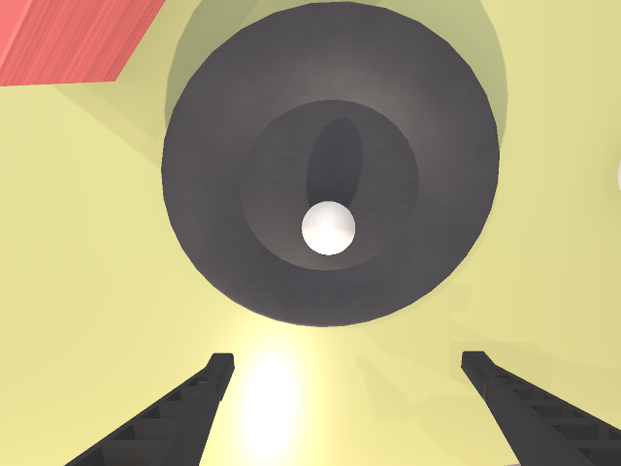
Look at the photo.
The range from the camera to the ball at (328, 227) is 0.211 m.
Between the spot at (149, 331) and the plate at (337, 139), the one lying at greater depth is the spot at (149, 331).
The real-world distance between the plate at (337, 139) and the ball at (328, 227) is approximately 0.065 m.
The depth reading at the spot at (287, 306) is 0.274 m.
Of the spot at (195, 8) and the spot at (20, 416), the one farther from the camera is the spot at (20, 416).
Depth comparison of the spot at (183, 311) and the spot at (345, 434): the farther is the spot at (345, 434).
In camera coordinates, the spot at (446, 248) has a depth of 0.252 m.
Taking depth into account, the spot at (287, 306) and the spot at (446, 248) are 0.144 m apart.
